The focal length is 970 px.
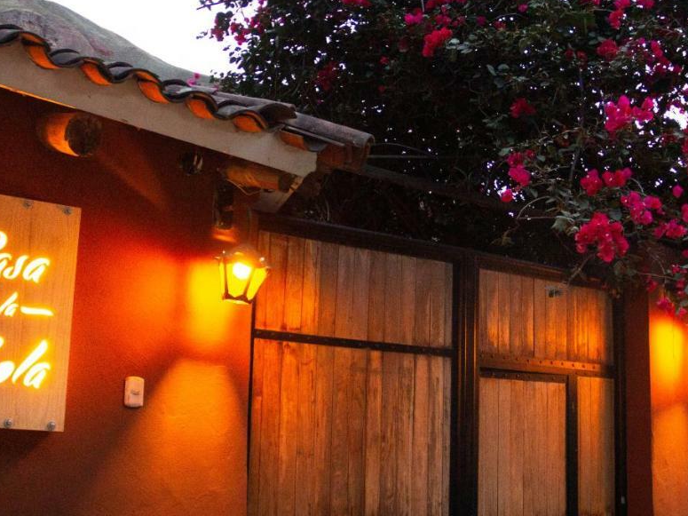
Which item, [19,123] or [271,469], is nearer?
[19,123]

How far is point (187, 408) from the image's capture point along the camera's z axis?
4.40 m

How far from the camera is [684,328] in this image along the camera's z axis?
726 cm

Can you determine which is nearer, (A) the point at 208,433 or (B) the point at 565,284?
(A) the point at 208,433

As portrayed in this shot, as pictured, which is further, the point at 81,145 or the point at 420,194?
the point at 420,194

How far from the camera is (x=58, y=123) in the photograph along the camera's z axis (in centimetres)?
407

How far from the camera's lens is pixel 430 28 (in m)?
6.39

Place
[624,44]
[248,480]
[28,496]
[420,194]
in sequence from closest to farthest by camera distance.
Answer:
[28,496] < [248,480] < [624,44] < [420,194]

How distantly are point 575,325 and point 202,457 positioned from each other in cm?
336

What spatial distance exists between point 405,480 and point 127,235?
2.33m

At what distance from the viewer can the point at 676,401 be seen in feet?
23.1

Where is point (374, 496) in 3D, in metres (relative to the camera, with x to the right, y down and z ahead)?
(0.17, 1.36, 5.51)

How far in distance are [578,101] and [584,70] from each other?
214 millimetres

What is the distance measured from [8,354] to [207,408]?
0.95 metres

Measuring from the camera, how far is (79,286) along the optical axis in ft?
13.7

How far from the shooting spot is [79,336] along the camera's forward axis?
4138 mm

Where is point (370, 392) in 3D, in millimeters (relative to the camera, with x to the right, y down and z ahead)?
(155, 780, 5619)

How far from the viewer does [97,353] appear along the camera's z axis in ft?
13.7

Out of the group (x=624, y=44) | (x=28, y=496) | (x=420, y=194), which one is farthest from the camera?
(x=420, y=194)

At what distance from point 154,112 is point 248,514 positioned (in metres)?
2.16

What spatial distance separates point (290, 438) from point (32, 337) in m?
1.73

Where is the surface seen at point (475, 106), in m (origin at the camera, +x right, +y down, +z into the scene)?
(0.89, -1.03, 6.58)

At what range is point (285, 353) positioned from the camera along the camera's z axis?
5323 mm
